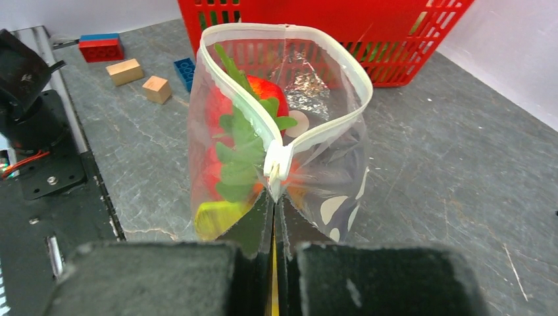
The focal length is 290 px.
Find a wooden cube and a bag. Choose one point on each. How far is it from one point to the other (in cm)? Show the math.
Wooden cube: at (156, 85), depth ≈ 45.3 cm
Bag: at (316, 143), depth ≈ 14.8 cm
Gap in the image plane ≈ 24.0 cm
Depth gap = 45.3 − 14.8 = 30.5 cm
Total distance = √(gap in the image plane² + depth gap²) = √(24.0² + 30.5²) = 38.8 cm
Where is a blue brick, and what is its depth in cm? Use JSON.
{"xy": [185, 67], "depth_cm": 49.8}
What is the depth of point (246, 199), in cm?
16.1
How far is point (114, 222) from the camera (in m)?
0.36
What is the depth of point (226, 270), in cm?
3.3
